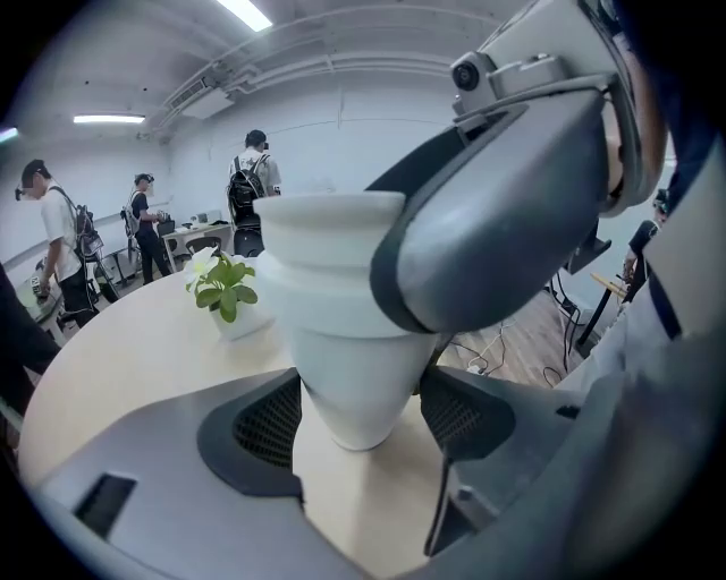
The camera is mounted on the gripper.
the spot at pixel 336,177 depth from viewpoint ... 2.09 m
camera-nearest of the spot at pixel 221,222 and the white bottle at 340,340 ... the white bottle at 340,340
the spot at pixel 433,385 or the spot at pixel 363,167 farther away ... the spot at pixel 363,167
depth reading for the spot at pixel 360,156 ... 1.94 m
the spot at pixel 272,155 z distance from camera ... 2.01 m
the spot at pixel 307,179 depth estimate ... 2.14 m
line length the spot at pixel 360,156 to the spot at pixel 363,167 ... 0.15 m
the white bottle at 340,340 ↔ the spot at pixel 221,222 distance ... 3.69 m
